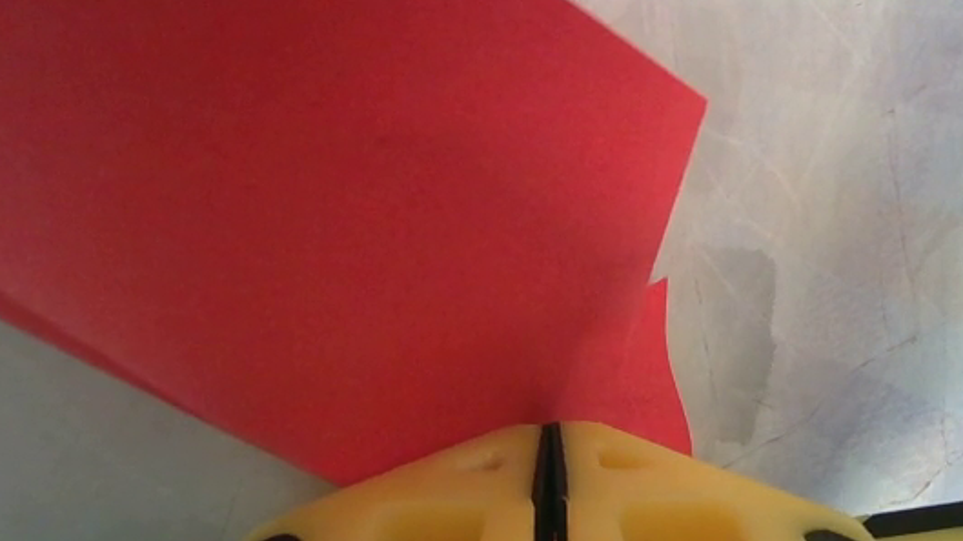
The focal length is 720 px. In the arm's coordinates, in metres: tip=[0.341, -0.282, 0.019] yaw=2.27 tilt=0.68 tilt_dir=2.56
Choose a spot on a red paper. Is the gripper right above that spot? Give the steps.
Red paper: pixel (299, 150)
Going straight down, the gripper lands at: (546, 455)
Gap right in the image ~ -0.027 m
Gap up in the image ~ 0.045 m
Image right, in the arm's axes = (cos(yaw), sin(yaw)) = (cos(2.27), sin(2.27)) = (-0.644, 0.765)
Image up, in the arm's axes = (-sin(yaw), cos(yaw)) = (-0.765, -0.644)
Move = gap right * image right + gap up * image up = -0.027 * (-0.644, 0.765) + 0.045 * (-0.765, -0.644) = (-0.017, -0.050) m
Target = tip + move = (0.341, -0.282) + (-0.017, -0.050) = (0.324, -0.332) m
Length of the move = sqrt((-0.017)**2 + (-0.050)**2) = 0.053 m
Lined up (within 0.02 m)? 0.053 >= 0.02, so no
